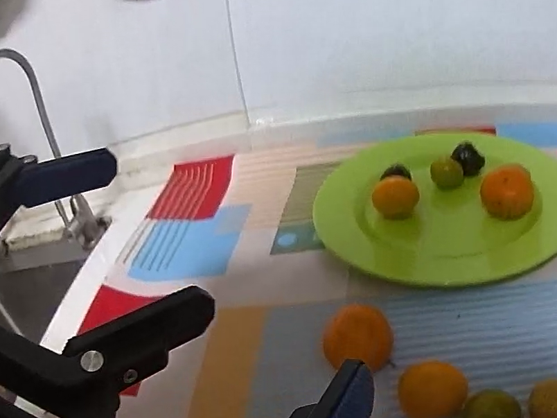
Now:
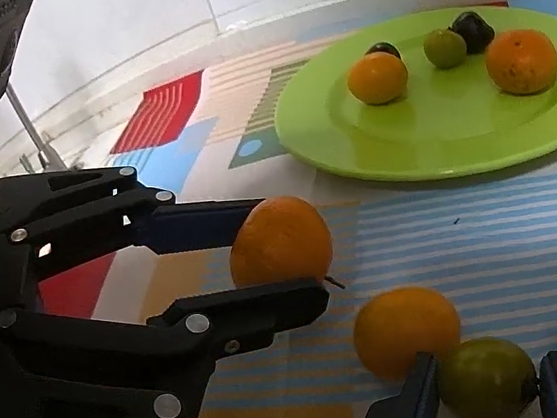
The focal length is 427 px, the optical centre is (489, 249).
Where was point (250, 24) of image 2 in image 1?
[277, 122]
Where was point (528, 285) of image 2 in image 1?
[509, 361]
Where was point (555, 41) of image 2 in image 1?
[532, 175]
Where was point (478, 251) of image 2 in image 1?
[474, 338]
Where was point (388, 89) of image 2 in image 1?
[404, 207]
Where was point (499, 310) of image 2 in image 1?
[490, 377]
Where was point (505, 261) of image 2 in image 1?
[493, 345]
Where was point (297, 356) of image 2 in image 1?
hidden
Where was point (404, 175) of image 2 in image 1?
[423, 281]
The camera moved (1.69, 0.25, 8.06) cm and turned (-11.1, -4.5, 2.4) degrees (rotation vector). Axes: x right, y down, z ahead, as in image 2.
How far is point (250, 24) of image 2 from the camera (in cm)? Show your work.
Same point in image 1: (277, 122)
Lens distortion: too large to triangulate
Depth ~ 31.2 cm
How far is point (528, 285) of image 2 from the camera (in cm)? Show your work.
Same point in image 1: (509, 361)
Lens distortion: small
Without the rotation = (509, 361) rotated by (11.1, 4.5, -2.4) degrees = (545, 275)
Disparity in x = 545 - 528 = 17 px
Pixels from centre = 545 - 489 = 56 px
Depth = (focal length * move right - pixels from centre * move ahead) / disparity = (427 * 1.69 - 56 * 8.06) / 17 = (721.63 - 451.36) / 17 = 270.27 / 17 = 15.9 cm
